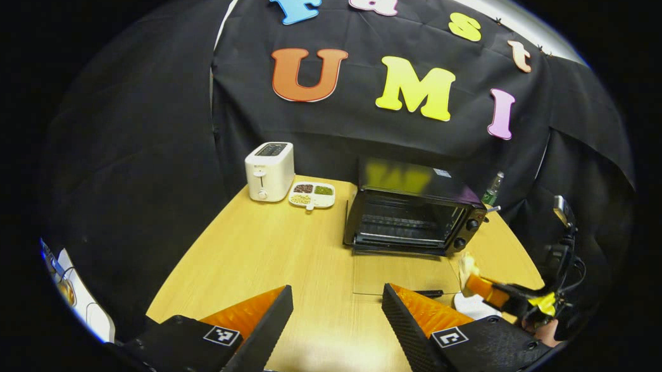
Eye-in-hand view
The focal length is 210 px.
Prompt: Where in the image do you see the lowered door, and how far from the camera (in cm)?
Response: 405,274, 39.8 cm

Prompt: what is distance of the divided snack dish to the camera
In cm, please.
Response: 65.3 cm

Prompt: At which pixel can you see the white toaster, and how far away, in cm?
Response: 269,171, 55.4 cm

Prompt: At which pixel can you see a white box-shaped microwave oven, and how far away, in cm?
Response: not in the image

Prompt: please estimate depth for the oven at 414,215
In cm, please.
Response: 52.9 cm

